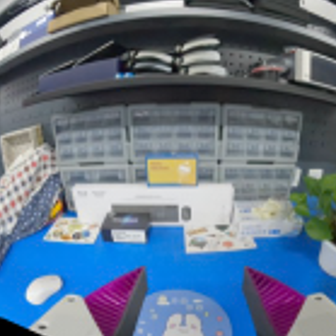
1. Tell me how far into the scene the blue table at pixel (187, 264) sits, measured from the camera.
Close to 507 millimeters.
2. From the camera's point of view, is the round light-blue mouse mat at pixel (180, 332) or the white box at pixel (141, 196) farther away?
Probably the white box.
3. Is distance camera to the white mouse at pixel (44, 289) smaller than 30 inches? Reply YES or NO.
YES
